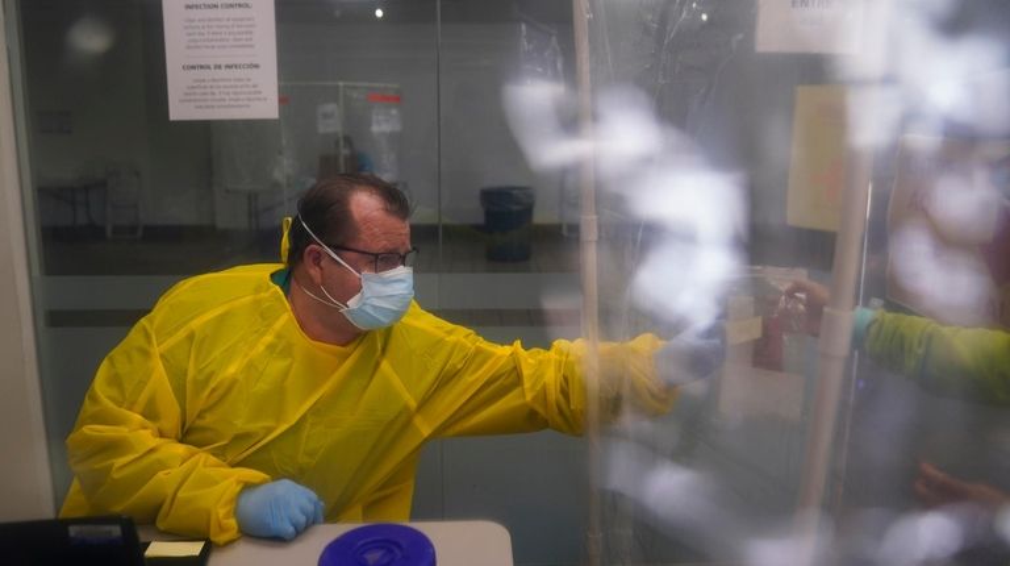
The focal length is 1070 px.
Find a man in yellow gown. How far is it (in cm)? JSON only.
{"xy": [313, 386], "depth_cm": 160.9}
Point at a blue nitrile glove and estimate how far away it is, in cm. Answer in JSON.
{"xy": [278, 510], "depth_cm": 136.2}
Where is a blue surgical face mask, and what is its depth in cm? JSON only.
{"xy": [372, 294], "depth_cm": 161.1}
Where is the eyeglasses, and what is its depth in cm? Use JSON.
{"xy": [384, 258], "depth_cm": 164.9}
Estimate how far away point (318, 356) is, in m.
1.613
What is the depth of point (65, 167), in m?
2.151
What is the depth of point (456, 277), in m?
2.225
